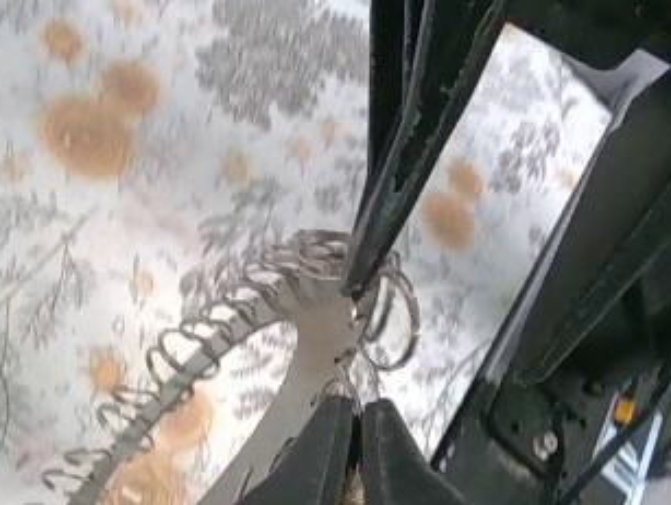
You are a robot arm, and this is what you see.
I'd like the distance from the camera to the spot at pixel x=95, y=141.
Answer: 418 mm.
Which lies at a shorter distance from the camera: the spot at pixel x=363, y=110 or the spot at pixel x=519, y=71?
Answer: The spot at pixel x=363, y=110.
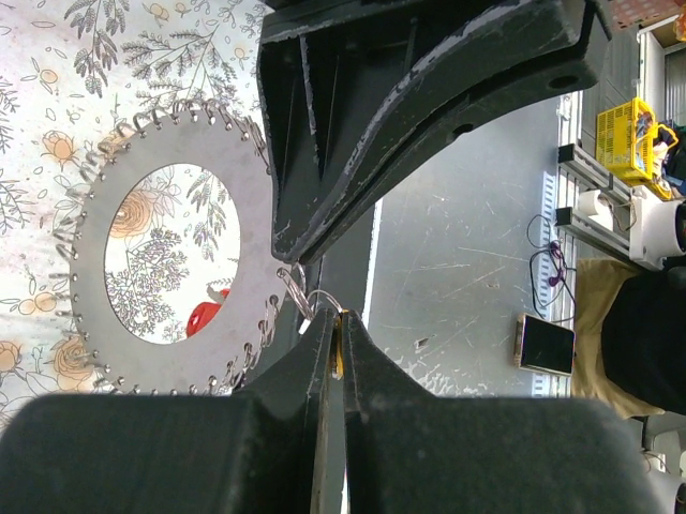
I'd like the distance from the camera to the spot at pixel x=636, y=86.
Answer: 3464 mm.
Which lies at a shorter distance from the camera: the spot at pixel x=661, y=374 or the spot at pixel x=238, y=282?
Answer: The spot at pixel x=238, y=282.
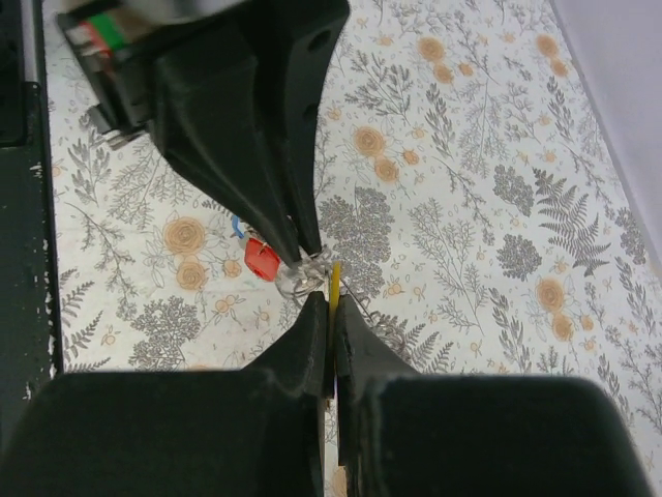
I'd like the distance from the camera to the spot at pixel x=314, y=276.
Answer: 188 mm.
Which lies at a shorter distance from the camera: the spot at pixel x=611, y=100 or the spot at pixel x=344, y=323?
Answer: The spot at pixel x=344, y=323.
